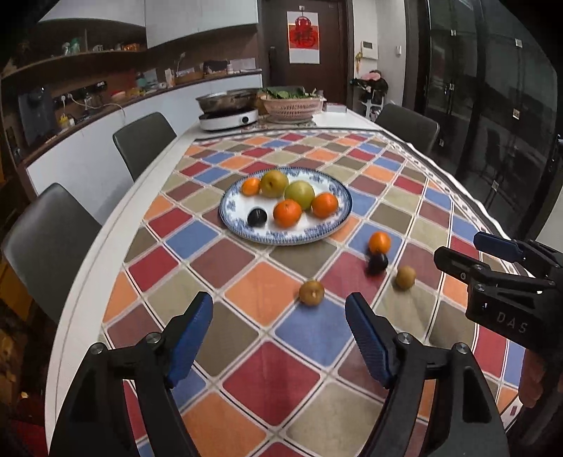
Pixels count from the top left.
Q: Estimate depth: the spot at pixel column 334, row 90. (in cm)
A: I'd say 198.3 cm.
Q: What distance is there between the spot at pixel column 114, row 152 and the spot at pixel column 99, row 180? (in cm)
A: Around 20.4 cm.
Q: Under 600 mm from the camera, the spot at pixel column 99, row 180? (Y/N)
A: N
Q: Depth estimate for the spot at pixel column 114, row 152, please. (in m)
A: Looks like 0.878 m.
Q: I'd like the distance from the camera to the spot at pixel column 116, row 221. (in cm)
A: Estimated at 36.5 cm.
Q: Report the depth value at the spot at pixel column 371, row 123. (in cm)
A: About 81.0 cm.
